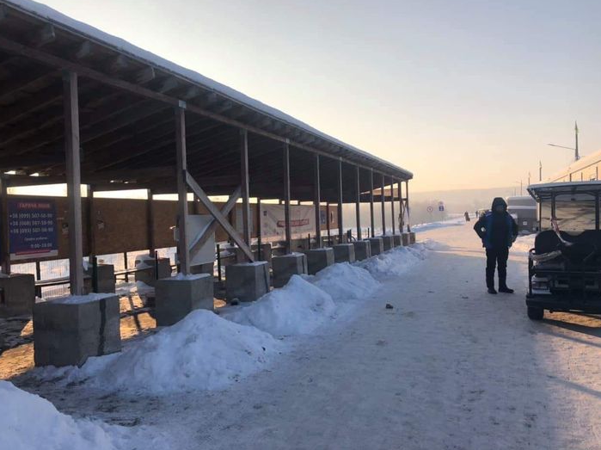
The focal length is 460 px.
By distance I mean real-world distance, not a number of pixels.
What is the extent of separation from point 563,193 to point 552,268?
7.86 feet

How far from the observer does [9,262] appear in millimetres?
10051

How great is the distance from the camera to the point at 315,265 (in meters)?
13.9

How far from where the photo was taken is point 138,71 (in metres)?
6.79

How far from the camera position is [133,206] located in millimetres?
13928

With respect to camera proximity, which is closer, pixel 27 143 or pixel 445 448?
pixel 445 448

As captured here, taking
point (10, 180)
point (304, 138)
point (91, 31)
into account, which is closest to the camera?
point (91, 31)

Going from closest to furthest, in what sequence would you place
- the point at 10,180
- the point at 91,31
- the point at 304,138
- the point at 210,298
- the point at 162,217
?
the point at 91,31
the point at 210,298
the point at 10,180
the point at 304,138
the point at 162,217

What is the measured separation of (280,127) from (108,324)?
6.59 meters

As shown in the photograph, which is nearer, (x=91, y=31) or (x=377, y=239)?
(x=91, y=31)

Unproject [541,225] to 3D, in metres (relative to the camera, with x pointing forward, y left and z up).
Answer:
(9.80, -5.20, 0.00)

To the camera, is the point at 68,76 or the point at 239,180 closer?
the point at 68,76

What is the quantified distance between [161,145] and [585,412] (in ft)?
30.7

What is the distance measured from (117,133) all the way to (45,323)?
459cm

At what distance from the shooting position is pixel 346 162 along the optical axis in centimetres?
1713

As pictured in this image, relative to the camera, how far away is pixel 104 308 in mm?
6160

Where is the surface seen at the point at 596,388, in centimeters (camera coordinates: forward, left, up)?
(486, -316, -175)

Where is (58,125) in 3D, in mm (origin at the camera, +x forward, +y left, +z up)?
(8237, 4367, 1804)

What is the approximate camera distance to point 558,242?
8230mm

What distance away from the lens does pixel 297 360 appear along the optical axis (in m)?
6.16

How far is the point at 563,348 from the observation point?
248 inches

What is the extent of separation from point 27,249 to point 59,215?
121cm

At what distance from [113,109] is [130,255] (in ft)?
62.9
